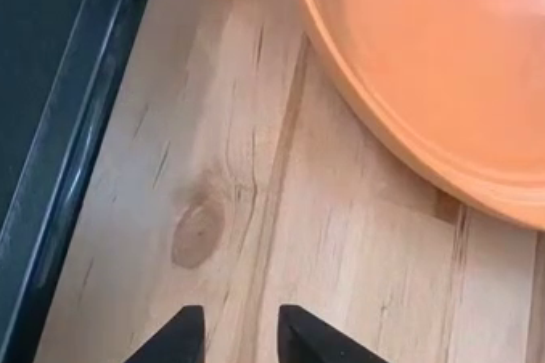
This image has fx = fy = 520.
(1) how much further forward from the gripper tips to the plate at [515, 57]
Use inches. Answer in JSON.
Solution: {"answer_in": 6.9}
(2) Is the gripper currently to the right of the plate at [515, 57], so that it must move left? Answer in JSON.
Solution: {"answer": false}
